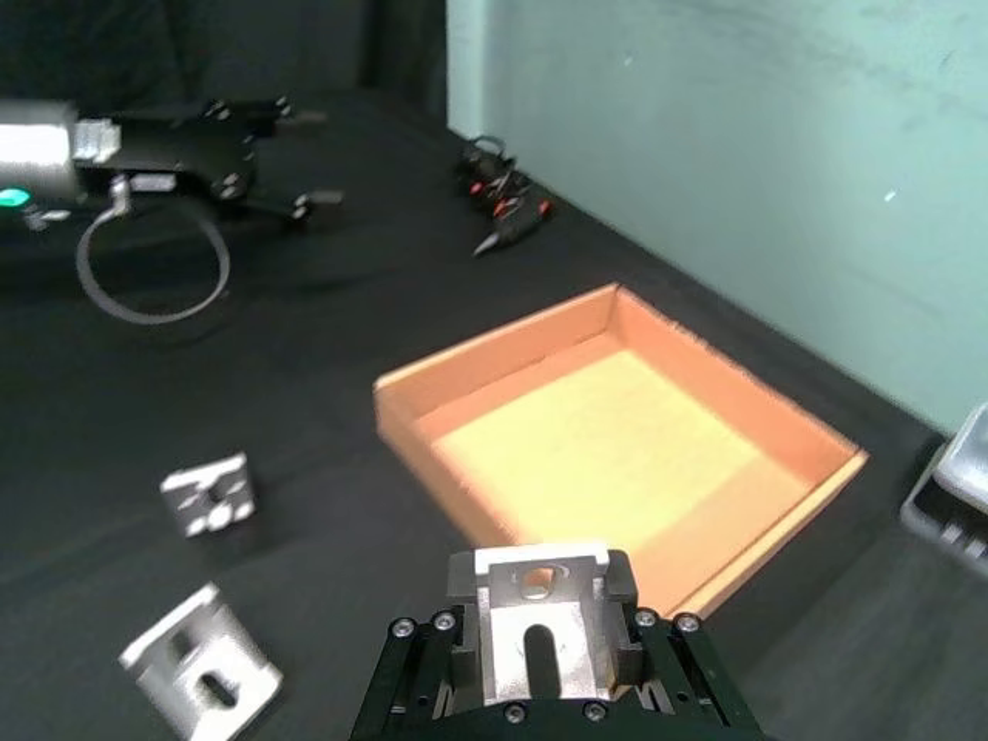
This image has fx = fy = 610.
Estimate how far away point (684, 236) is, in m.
0.873
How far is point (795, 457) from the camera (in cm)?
37.5
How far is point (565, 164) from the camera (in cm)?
102.0
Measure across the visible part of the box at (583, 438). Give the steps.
Physical size ~ 20.5 cm
Endpoints: (452, 349), (763, 561)
Apparent size = sqrt((763 - 452)**2 + (561 - 349)**2) = 376 px
